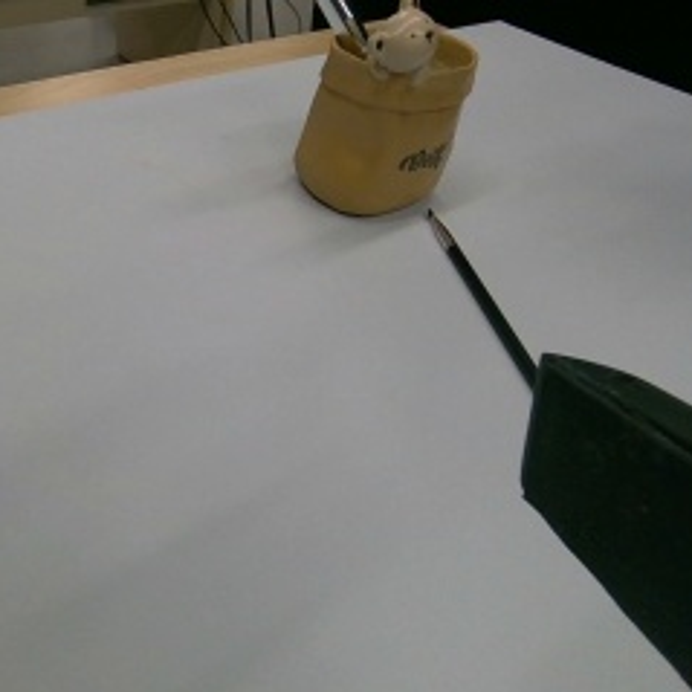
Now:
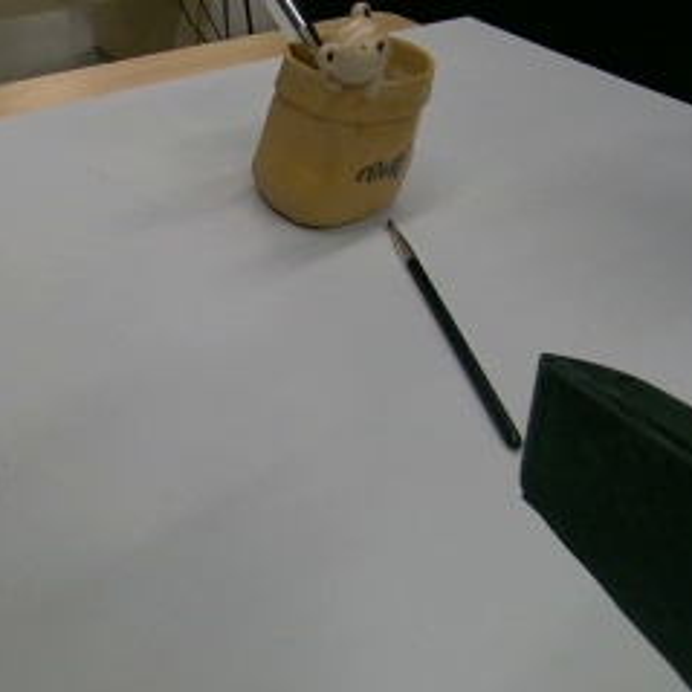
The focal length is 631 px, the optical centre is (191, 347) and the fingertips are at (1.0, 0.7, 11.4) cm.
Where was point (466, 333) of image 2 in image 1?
[509, 319]
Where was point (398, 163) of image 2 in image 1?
[439, 153]
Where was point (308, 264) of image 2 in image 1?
[347, 252]
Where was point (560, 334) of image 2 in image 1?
[601, 321]
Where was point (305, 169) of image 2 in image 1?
[349, 157]
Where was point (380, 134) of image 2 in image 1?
[424, 123]
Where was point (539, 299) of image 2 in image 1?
[580, 288]
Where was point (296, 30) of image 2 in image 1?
[344, 23]
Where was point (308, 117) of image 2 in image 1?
[353, 105]
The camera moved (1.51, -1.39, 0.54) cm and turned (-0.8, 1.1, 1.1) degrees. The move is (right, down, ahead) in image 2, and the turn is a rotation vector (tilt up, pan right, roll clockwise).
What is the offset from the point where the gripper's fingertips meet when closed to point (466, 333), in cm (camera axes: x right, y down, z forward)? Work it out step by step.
Same point in image 1: (509, 319)
Lens distortion: small
With the camera's turn undone = (509, 319) rotated by (0.8, -1.1, -1.1) degrees = (494, 305)
Disparity in x = 494 - 466 = 28 px
Pixels from centre = 494 - 191 = 303 px
Depth = (focal length × move right - pixels from centre × move ahead) / disparity = (631 × 1.51 - 303 × 0.54) / 28 = (952.81 - 163.62) / 28 = 789.19 / 28 = 28.2 cm
Right of the camera = (x - centre x) × depth / focal length = (466 - 191) × 28.2 / 631 = 12.3 cm
Down from the camera = (y - centre y) × depth / focal length = (333 - 347) × 28.2 / 631 = -0.6 cm
Offset = (right, down, depth) - fingertips = (12.3, -0.6, 28.2) - (1.0, 0.7, 11.4) = (11.3, -1.3, 16.8) cm
Between the fingers? no
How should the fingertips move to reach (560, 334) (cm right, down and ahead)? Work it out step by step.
Same point in image 1: (601, 321)
Lens distortion: small
With the camera's turn undone = (601, 321) rotated by (0.8, -1.1, -1.1) degrees = (584, 305)
Disparity in y = 305 - 334 = -29 px
Pixels from centre = 305 - 347 = -42 px
Depth = (focal length × move down - pixels from centre × move ahead) / disparity = (631 × (-1.39) - (-42) × 0.54) / (-29) = (-877.09 - (-22.68)) / (-29) = -854.41 / (-29) = 29.5 cm
Right of the camera = (x - centre x) × depth / focal length = (560 - 191) × 29.5 / 631 = 17.3 cm
Down from the camera = (y - centre y) × depth / focal length = (334 - 347) × 29.5 / 631 = -0.6 cm
Offset = (right, down, depth) - fingertips = (17.3, -0.6, 29.5) - (1.0, 0.7, 11.4) = (16.3, -1.3, 18.1) cm
Between the fingers? no
